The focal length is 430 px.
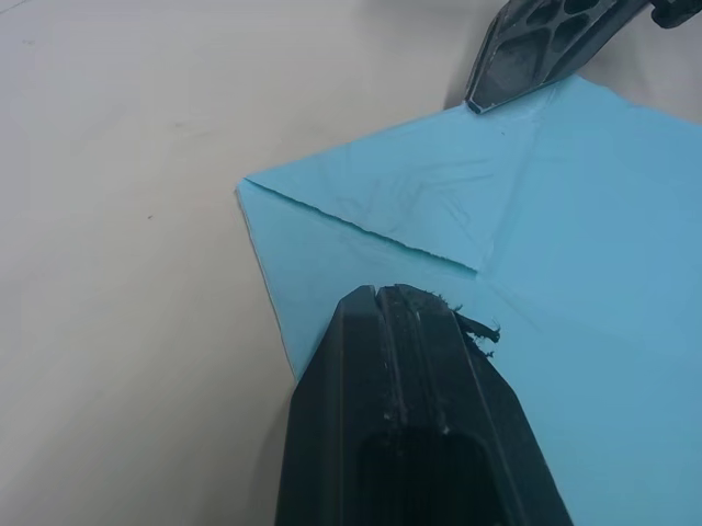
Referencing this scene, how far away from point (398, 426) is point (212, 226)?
72 mm

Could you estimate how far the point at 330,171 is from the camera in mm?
113

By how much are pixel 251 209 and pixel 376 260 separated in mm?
33

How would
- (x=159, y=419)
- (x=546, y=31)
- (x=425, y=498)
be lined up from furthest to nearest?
(x=546, y=31)
(x=159, y=419)
(x=425, y=498)

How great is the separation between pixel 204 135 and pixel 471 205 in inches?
3.00

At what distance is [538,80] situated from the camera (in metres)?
0.125

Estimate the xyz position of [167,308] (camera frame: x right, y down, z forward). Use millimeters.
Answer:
(-41, 10, 96)

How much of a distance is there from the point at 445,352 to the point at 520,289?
4.7 centimetres

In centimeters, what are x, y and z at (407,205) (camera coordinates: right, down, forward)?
(1.4, -1.4, 11.0)

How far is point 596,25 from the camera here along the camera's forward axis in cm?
12.2

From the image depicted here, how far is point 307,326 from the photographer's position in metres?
0.091

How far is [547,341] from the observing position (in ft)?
0.318

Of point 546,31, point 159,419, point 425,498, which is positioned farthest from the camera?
point 546,31

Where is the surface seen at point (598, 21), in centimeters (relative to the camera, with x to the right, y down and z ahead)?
(7.1, -6.9, 12.2)

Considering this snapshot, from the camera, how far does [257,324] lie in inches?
3.78

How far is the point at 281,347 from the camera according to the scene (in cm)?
9.3

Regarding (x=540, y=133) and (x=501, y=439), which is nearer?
(x=501, y=439)

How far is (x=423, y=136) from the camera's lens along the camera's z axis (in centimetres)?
12.1

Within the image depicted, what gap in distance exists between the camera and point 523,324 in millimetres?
98

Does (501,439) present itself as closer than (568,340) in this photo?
Yes

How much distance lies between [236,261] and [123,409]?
39 millimetres

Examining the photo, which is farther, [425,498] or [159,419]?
[159,419]
